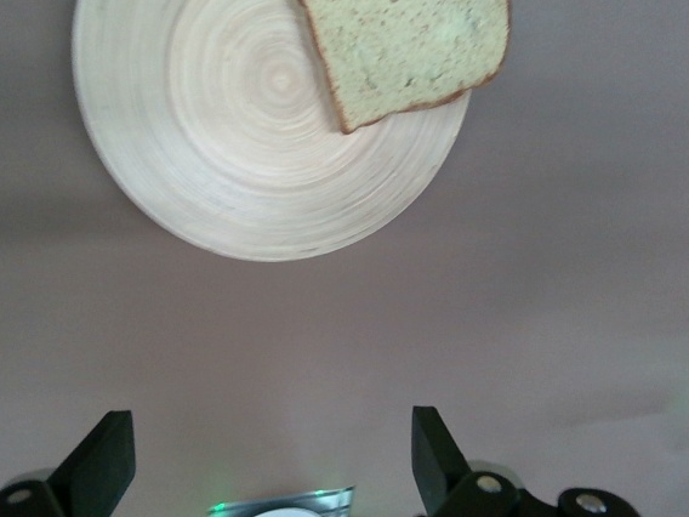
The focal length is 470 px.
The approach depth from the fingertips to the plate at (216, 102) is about 9.0 inches.
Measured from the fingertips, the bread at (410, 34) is 11.8 inches away.
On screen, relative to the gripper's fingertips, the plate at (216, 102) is higher.
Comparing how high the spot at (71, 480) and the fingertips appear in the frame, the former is lower.
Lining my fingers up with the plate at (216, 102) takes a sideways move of 2.4 inches to the left.
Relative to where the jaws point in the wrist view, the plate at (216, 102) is 6.0 inches up.
